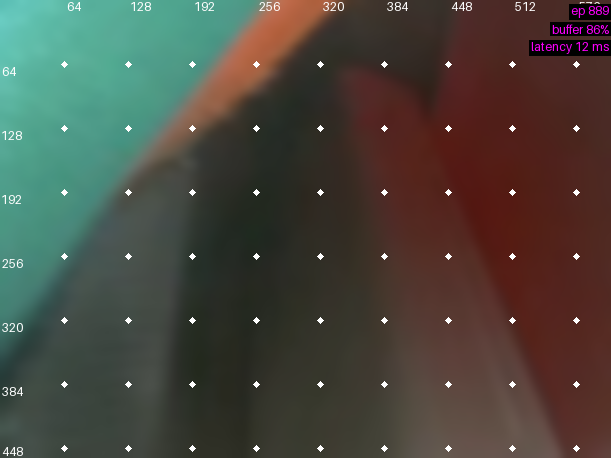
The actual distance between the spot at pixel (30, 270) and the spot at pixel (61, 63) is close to 0.7 inches.
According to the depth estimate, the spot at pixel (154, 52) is 2.7 inches from the camera.
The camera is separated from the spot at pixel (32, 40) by 2.5 inches.
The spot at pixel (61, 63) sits 2.6 inches from the camera.
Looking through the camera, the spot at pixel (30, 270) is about 2.7 inches away.
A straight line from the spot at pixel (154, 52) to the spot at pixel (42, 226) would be 0.7 inches long.
